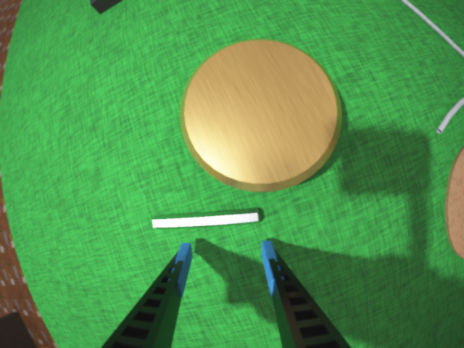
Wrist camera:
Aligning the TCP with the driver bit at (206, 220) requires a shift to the left.
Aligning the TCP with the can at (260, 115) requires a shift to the right.
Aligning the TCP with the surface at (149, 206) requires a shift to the left.
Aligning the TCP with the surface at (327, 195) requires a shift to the right.
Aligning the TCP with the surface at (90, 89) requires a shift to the left.
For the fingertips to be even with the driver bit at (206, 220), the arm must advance 0.006 m.
